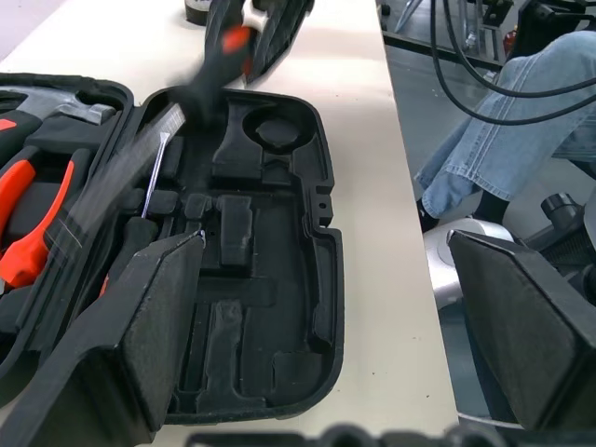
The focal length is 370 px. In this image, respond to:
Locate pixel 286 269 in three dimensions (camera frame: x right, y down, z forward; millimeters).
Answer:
(-7, 27, 226)

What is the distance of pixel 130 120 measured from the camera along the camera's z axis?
268 millimetres

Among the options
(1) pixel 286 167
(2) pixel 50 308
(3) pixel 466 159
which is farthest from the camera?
(3) pixel 466 159

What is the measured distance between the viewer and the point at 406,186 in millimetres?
296

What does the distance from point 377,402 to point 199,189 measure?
6.78 inches

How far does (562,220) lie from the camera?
1.810 feet

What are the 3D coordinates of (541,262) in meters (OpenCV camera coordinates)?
(0.049, 0.007, 0.074)

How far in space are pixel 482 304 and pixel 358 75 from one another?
365mm

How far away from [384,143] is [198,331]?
0.752ft

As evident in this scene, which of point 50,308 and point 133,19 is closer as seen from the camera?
point 50,308

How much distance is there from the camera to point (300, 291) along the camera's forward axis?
21.6 centimetres

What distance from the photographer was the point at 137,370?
63mm

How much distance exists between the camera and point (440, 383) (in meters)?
0.20

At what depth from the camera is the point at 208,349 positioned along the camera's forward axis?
0.579 ft

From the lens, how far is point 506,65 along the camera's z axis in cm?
88.2

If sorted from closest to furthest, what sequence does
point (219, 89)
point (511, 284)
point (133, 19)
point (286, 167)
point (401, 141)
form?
point (511, 284), point (219, 89), point (286, 167), point (401, 141), point (133, 19)

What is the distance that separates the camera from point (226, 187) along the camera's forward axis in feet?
0.85

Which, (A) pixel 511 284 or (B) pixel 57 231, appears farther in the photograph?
(B) pixel 57 231

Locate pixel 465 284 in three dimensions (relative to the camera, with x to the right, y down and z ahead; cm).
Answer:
(4.4, 1.5, 9.7)

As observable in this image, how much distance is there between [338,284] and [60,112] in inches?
9.61

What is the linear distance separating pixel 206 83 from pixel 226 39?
0.03 metres

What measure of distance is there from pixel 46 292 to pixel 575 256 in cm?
63.5
